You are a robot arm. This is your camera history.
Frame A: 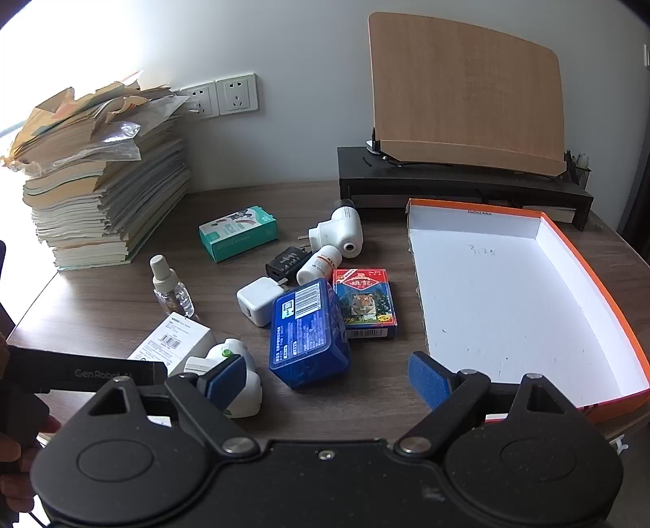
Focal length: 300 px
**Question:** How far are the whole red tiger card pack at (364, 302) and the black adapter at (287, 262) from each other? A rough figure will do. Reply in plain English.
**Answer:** Going straight from the whole red tiger card pack at (364, 302) to the black adapter at (287, 262) covers 0.11 m.

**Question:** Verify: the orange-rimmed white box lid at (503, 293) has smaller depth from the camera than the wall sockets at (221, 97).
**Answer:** yep

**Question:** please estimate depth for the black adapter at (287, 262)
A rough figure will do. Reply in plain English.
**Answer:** The black adapter at (287, 262) sits 0.35 m from the camera.

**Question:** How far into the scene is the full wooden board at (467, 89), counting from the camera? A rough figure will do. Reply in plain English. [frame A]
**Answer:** The full wooden board at (467, 89) is at a depth of 0.39 m.

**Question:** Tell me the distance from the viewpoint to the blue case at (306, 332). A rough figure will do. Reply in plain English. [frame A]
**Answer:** Seen from the camera, the blue case at (306, 332) lies at a depth of 0.24 m.

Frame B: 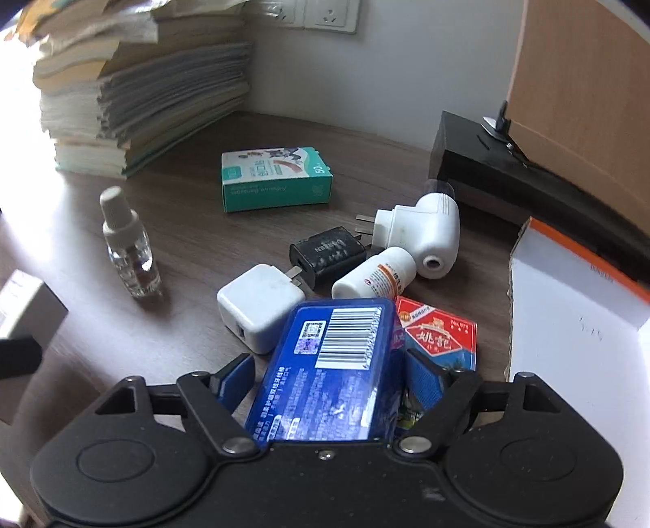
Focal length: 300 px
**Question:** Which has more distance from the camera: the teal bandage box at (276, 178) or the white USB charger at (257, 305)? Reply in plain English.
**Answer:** Between the white USB charger at (257, 305) and the teal bandage box at (276, 178), the greater distance from the camera belongs to the teal bandage box.

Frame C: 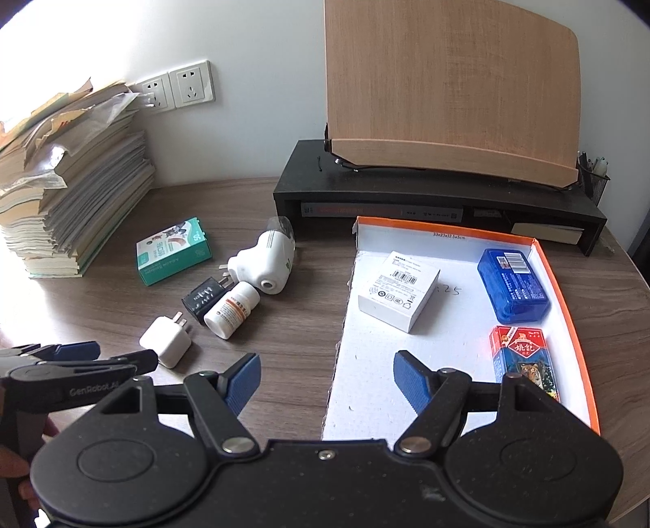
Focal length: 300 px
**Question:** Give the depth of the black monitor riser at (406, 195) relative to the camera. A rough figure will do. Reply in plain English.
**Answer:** From the lens, the black monitor riser at (406, 195) is about 0.34 m away.

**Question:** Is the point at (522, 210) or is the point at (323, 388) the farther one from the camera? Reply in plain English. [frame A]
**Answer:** As for the point at (522, 210) and the point at (323, 388), the farther away is the point at (522, 210).

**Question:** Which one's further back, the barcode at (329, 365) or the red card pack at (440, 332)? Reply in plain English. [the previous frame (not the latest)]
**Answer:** Depth comparison of the barcode at (329, 365) and the red card pack at (440, 332): the farther is the red card pack.

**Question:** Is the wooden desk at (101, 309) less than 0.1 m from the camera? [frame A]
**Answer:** nope

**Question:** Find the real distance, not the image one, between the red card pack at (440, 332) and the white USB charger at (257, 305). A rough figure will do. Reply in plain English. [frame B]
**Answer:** The actual distance between the red card pack at (440, 332) and the white USB charger at (257, 305) is close to 0.11 m.

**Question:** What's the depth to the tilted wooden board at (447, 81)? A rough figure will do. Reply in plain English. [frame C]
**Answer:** The tilted wooden board at (447, 81) appears at a camera distance of 0.31 m.

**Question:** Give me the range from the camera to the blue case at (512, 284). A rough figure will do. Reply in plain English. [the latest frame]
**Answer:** As far as I can tell, the blue case at (512, 284) is 0.28 m from the camera.

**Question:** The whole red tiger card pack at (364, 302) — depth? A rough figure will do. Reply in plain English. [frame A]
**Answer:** The estimated depth of the whole red tiger card pack at (364, 302) from the camera is 0.30 m.

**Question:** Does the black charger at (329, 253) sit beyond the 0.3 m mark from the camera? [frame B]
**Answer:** nope

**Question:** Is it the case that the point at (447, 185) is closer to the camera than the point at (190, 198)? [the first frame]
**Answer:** yep

